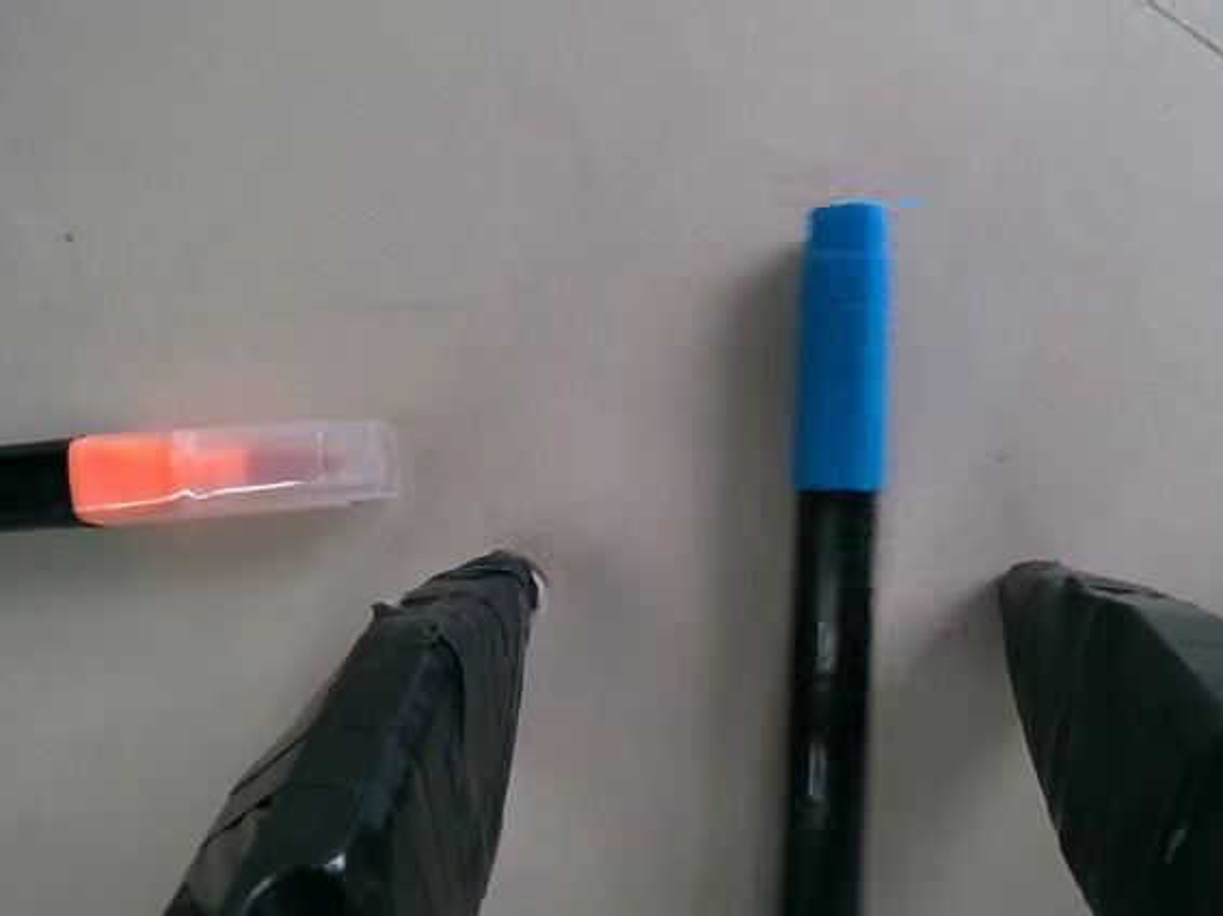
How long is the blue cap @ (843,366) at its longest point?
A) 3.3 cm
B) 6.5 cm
A) 3.3 cm
